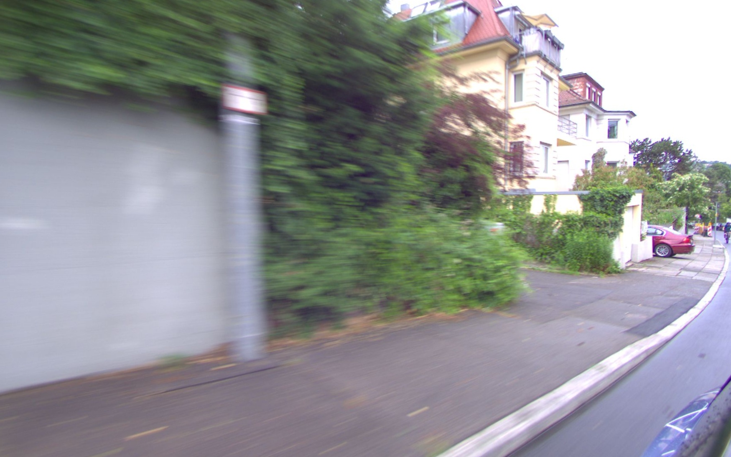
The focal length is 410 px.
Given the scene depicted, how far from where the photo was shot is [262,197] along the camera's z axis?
13.8 ft

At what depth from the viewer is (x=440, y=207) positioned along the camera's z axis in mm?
8271

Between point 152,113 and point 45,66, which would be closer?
point 45,66

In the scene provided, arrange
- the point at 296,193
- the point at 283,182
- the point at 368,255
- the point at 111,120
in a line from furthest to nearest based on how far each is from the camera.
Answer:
the point at 368,255, the point at 296,193, the point at 283,182, the point at 111,120

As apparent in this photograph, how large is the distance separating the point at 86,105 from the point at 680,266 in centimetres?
1742

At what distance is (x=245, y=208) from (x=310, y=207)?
928 millimetres

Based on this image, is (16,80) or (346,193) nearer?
(16,80)

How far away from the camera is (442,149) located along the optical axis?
7.87 m

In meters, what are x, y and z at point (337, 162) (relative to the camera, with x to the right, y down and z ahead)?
(-0.33, -0.74, 4.77)

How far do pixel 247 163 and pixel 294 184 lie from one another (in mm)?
783

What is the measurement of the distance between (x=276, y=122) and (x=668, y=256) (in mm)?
20918

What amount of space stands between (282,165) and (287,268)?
1.02 metres

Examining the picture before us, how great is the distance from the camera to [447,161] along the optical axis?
8.23 m

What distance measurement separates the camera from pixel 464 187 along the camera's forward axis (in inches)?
332

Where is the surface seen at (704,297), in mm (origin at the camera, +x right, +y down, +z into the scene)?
(7119, 1385, 9127)

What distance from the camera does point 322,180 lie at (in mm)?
4821

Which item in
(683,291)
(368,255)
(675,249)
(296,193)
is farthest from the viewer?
(675,249)

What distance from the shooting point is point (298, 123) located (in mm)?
4243

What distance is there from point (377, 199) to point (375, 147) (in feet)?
2.44

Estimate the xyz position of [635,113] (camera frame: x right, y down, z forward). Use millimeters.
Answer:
(20606, -8450, 32623)

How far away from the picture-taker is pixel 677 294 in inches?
361

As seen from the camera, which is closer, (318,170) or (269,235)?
(269,235)

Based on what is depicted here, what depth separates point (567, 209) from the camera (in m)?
14.9
